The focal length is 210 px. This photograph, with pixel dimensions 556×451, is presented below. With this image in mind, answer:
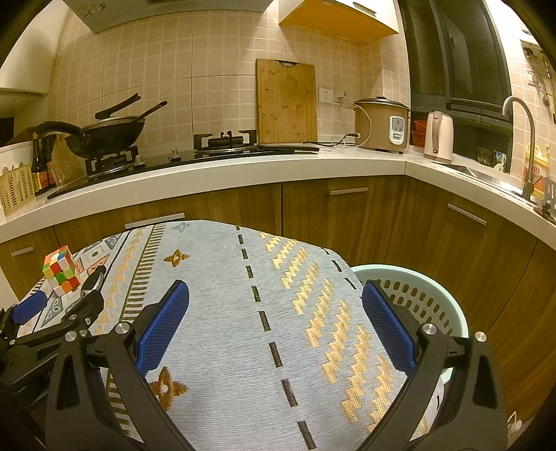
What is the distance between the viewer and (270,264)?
278mm

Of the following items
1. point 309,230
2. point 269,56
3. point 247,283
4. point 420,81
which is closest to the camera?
point 247,283

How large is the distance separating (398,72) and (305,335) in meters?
1.40

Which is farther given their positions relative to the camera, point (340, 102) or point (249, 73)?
point (340, 102)

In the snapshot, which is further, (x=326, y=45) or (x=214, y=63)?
(x=326, y=45)

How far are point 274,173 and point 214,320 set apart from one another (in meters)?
0.34

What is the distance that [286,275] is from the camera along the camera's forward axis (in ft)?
0.86

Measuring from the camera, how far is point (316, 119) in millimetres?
1005

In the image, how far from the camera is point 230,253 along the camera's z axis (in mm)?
303

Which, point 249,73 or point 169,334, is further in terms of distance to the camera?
point 249,73

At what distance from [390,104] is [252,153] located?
2.115 ft

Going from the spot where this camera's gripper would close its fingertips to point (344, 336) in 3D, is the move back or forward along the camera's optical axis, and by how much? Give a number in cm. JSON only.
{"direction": "forward", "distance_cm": 4.7}

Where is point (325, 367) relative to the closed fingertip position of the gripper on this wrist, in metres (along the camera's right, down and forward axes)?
(0.039, 0.082, 0.018)

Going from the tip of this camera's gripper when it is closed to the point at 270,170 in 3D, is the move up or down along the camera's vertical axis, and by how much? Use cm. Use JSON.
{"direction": "up", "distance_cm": 15.7}

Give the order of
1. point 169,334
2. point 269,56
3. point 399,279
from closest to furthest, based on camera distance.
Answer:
1. point 169,334
2. point 399,279
3. point 269,56

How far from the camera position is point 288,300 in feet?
0.72

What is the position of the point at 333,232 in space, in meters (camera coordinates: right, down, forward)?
(0.166, 0.020, 0.614)

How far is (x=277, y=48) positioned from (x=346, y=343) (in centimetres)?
117.9

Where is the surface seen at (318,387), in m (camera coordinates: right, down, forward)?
(0.033, 0.128, 0.132)

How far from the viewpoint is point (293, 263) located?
282 millimetres

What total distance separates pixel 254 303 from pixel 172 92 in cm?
95.8

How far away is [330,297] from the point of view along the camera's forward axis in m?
0.23

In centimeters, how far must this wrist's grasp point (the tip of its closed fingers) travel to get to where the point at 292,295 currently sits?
10.7

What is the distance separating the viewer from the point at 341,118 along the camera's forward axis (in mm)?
1073

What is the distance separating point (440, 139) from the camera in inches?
27.71

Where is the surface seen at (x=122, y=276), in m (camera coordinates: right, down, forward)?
(-0.232, 0.075, 0.253)

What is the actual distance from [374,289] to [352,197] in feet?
1.76
